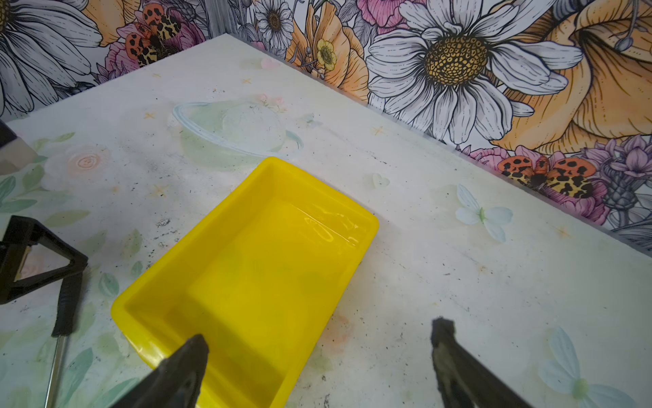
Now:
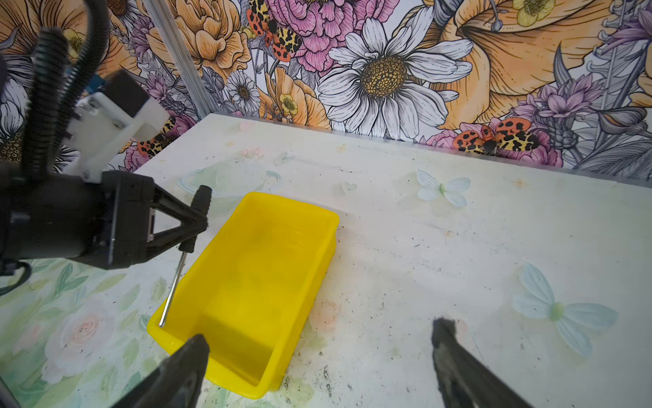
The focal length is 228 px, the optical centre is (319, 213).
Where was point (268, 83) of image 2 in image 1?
[309, 19]
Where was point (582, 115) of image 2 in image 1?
out of view
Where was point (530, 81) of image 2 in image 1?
[623, 126]
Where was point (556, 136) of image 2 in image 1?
[613, 193]
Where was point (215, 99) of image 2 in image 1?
[235, 17]
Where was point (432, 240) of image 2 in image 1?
[464, 272]
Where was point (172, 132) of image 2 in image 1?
[174, 42]
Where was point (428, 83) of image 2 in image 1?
[505, 87]
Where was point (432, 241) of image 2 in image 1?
[464, 273]
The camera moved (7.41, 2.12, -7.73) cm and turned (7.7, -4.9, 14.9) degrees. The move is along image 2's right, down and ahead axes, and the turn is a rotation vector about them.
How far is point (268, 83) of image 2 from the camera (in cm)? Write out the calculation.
Same point in image 1: (309, 19)
Lens distortion: small, but non-square pixels can throw off triangulation
Estimated depth ≈ 66.6 cm
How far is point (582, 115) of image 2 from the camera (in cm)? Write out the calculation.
Same point in image 1: out of view, so can't triangulate
Estimated depth ≈ 40.8 cm
